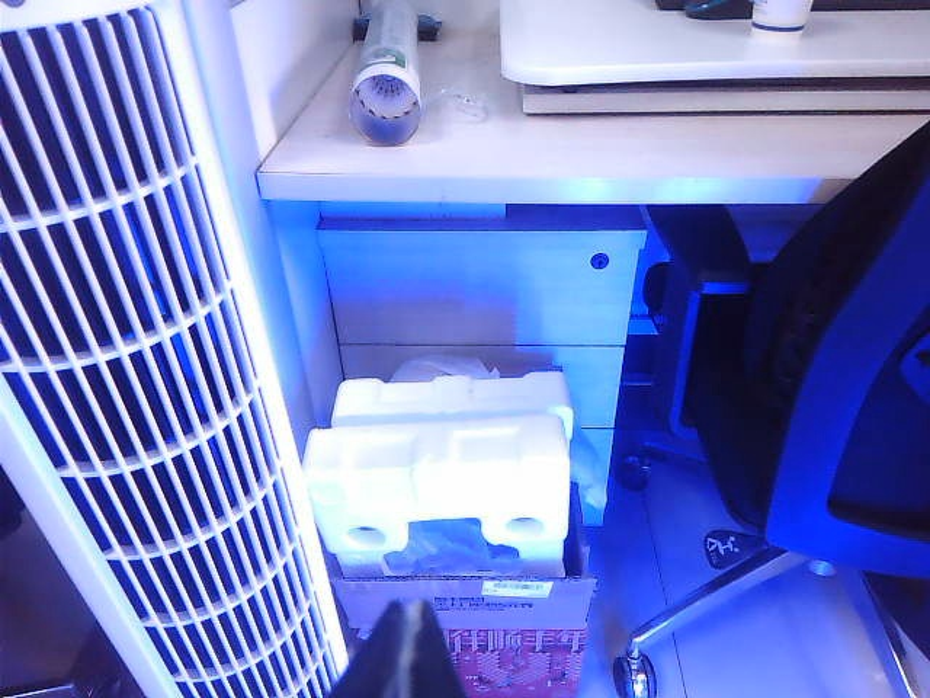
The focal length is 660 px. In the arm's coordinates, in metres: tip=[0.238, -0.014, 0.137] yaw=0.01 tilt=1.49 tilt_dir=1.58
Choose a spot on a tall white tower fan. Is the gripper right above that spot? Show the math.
Tall white tower fan: pixel (150, 451)
Where the gripper would land: below the image
Gap right in the image ~ -0.199 m
Gap up in the image ~ 0.248 m
Image right, in the arm's axes = (cos(yaw), sin(yaw)) = (cos(0.01), sin(0.01)) = (1.000, 0.010)
Image up, in the arm's axes = (-sin(yaw), cos(yaw)) = (-0.010, 1.000)
Move = gap right * image right + gap up * image up = -0.199 * (1.000, 0.010) + 0.248 * (-0.010, 1.000) = (-0.201, 0.246) m
Target = tip + move = (0.238, -0.014) + (-0.201, 0.246) = (0.037, 0.232) m
Distance to move = sqrt((-0.201)**2 + 0.246**2) = 0.318 m
Lined up (within 0.02 m)? 0.318 >= 0.02, so no
